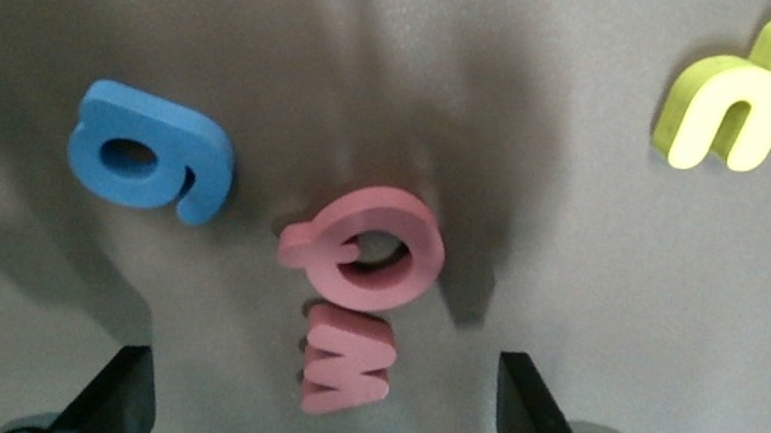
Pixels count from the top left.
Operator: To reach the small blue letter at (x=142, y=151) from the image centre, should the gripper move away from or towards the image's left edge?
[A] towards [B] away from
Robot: [A]
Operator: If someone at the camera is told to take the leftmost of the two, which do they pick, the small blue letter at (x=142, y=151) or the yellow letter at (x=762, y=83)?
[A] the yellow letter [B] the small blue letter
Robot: [B]
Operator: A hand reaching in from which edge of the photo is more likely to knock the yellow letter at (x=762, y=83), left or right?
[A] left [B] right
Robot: [B]
